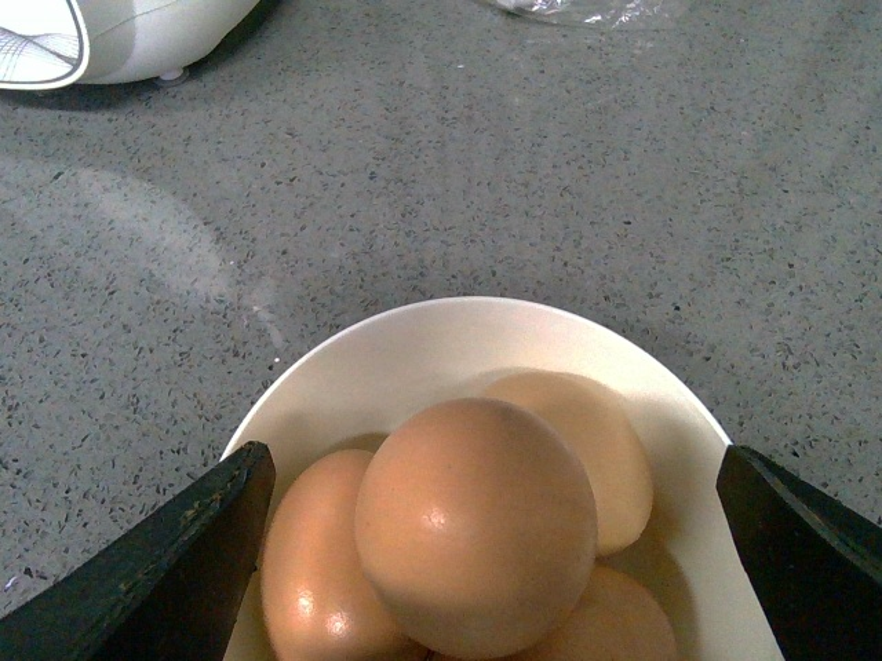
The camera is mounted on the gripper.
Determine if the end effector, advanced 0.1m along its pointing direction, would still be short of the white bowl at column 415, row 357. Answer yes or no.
No
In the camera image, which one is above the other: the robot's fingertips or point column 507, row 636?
The robot's fingertips
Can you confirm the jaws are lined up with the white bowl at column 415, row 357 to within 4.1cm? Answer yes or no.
Yes
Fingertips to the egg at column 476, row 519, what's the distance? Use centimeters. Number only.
2.1
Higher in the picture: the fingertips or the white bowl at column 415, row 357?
The white bowl at column 415, row 357
